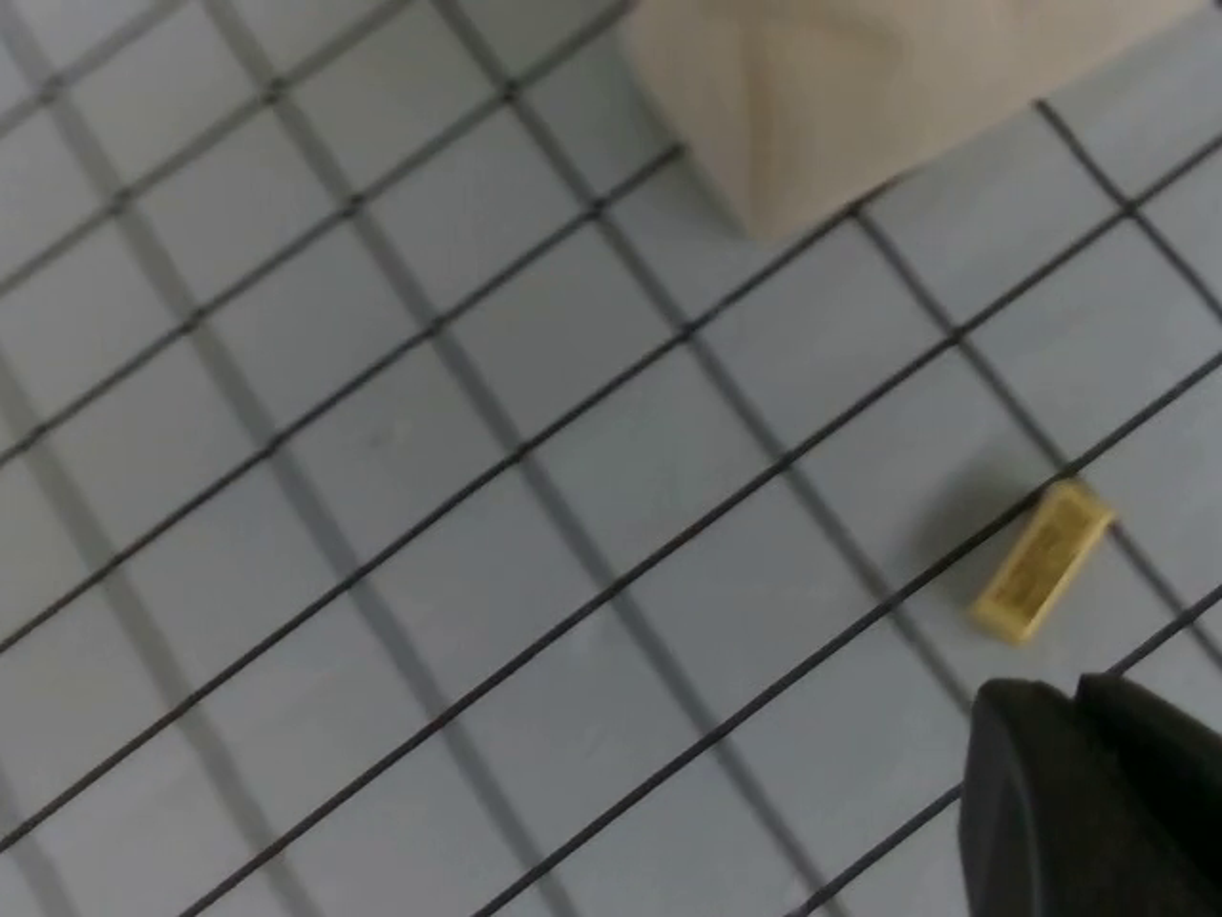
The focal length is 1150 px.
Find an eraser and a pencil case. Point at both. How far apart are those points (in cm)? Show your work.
Eraser: pixel (1041, 558), depth ≈ 25.8 cm
Pencil case: pixel (841, 96), depth ≈ 25.3 cm
Gap across the image ≈ 11.1 cm
Depth gap = 25.8 - 25.3 = 0.5 cm
Total distance = √(gap across the image² + depth gap²) = √(11.1² + 0.5²) = 11.1 cm
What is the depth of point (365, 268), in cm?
31.6
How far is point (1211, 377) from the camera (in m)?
0.279
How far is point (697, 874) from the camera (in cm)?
27.3
